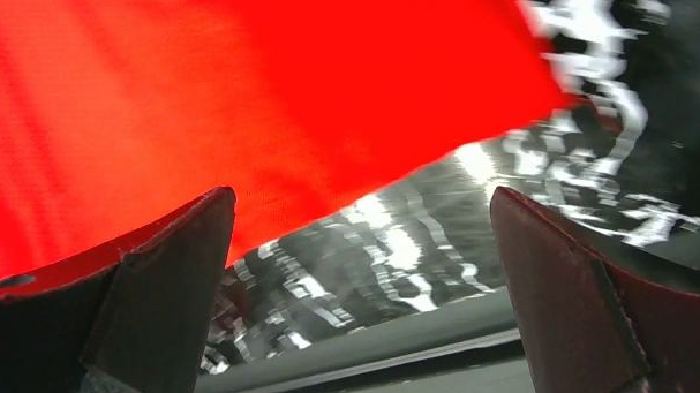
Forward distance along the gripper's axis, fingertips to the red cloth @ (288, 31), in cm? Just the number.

8.2

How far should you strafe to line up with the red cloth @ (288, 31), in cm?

3.2 left

